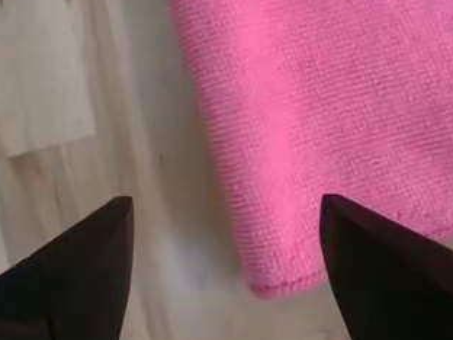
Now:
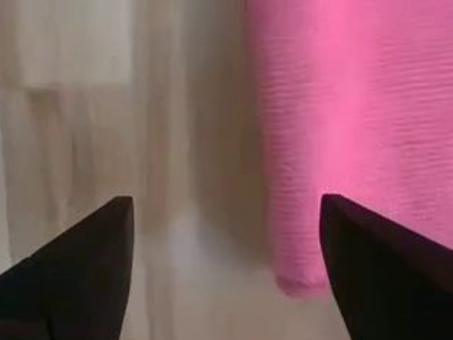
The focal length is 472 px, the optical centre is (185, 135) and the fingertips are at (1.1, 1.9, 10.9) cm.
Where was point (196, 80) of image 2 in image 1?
[152, 122]
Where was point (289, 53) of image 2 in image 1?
[223, 88]
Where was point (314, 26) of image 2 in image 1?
[240, 62]
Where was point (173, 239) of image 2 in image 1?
[157, 262]
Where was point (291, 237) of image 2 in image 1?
[252, 246]
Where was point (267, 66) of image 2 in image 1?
[206, 101]
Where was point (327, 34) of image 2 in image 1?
[252, 66]
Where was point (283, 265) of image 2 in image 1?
[251, 271]
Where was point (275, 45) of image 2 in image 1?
[210, 83]
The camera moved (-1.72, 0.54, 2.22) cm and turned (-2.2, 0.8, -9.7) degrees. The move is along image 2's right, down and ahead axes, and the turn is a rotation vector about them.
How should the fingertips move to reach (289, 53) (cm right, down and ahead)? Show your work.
Same point in image 1: (223, 88)
Lens distortion: small
Without the rotation = (223, 88) rotated by (2.2, -0.8, 9.7) degrees = (225, 76)
Disparity in x = 225 - 289 = -64 px
Pixels from centre = 225 - 185 = 40 px
Depth = (focal length · move right - pixels from centre · move ahead) / disparity = (472 · (-1.72) - 40 · 2.22) / (-64) = (-811.84 - 88.8) / (-64) = -900.64 / (-64) = 14.1 cm
Right of the camera = (x - centre x) · depth / focal length = (289 - 185) · 14.1 / 472 = 3.1 cm
Down from the camera = (y - centre y) · depth / focal length = (53 - 135) · 14.1 / 472 = -2.4 cm
From the fingertips = (right, down, depth) - fingertips = (3.1, -2.4, 14.1) - (1.1, 1.9, 10.9) = (2.0, -4.3, 3.2) cm
Is that point where the fingertips would close? no
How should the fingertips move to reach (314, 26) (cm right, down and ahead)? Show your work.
Same point in image 1: (240, 62)
Lens distortion: small
Without the rotation = (240, 62) rotated by (2.2, -0.8, 9.7) degrees = (247, 53)
Disparity in x = 247 - 314 = -67 px
Pixels from centre = 247 - 185 = 62 px
Depth = (focal length · move right - pixels from centre · move ahead) / disparity = (472 · (-1.72) - 62 · 2.22) / (-67) = (-811.84 - 137.64) / (-67) = -949.48 / (-67) = 14.2 cm
Right of the camera = (x - centre x) · depth / focal length = (314 - 185) · 14.2 / 472 = 3.9 cm
Down from the camera = (y - centre y) · depth / focal length = (26 - 135) · 14.2 / 472 = -3.3 cm
From the fingertips = (right, down, depth) - fingertips = (3.9, -3.3, 14.2) - (1.1, 1.9, 10.9) = (2.8, -5.2, 3.3) cm
Is that point where the fingertips would close? no
